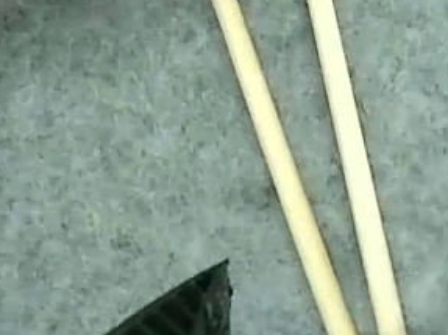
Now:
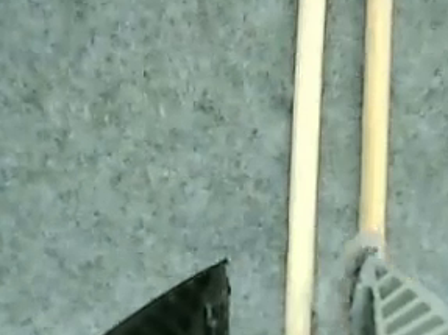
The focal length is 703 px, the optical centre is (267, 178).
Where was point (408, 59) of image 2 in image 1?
[301, 151]
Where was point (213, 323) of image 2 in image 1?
on the gripper
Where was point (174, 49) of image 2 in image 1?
[82, 194]
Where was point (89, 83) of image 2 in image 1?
[12, 245]
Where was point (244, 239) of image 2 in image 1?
out of view
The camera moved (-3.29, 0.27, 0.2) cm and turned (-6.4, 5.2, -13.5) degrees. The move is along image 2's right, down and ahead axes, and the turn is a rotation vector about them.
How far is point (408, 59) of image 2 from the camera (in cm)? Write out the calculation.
Same point in image 1: (301, 151)
Lens distortion: small
With the camera's turn undone = (301, 151) rotated by (6.4, -5.2, 13.5) degrees = (252, 74)
Parallax in x = 252 - 408 = -156 px
Pixels from centre = 252 - 267 = -15 px
Depth = (focal length * move right - pixels from centre * move ahead) / parallax = (703 * (-3.29) - (-15) * 0.2) / (-156) = (-2312.87 - (-3)) / (-156) = -2309.87 / (-156) = 14.8 cm
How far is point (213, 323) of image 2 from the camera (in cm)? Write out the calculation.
Same point in image 1: it moves with the camera, so can't triangulate
Estimated depth ≈ 12.2 cm
